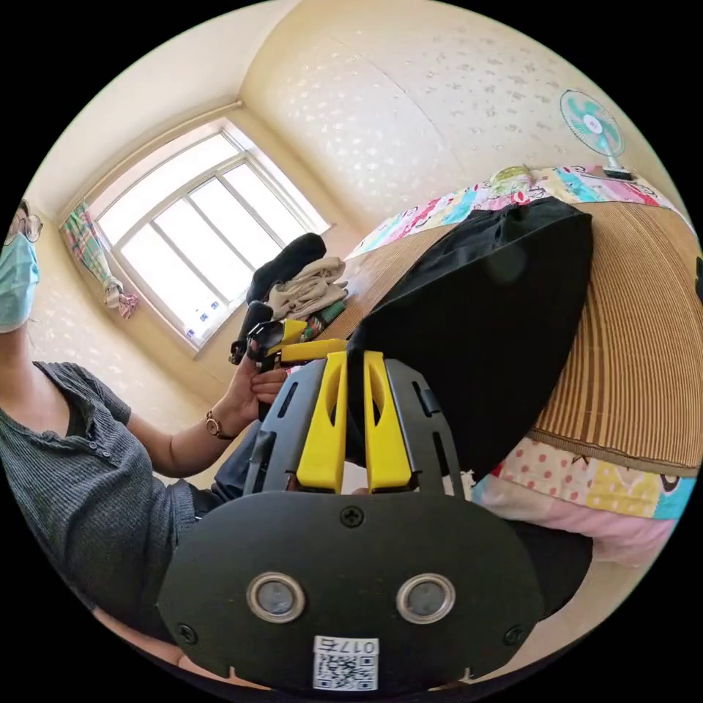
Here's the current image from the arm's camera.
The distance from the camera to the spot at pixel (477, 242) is 47.2 centimeters.
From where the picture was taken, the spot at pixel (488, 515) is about 4.1 centimeters away.
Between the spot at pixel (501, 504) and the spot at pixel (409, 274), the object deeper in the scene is the spot at pixel (409, 274).
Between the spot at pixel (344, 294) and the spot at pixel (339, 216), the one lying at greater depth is the spot at pixel (339, 216).
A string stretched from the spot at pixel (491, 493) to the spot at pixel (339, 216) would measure 232.6 centimeters.
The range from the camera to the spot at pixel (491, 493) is 16.3 centimeters.
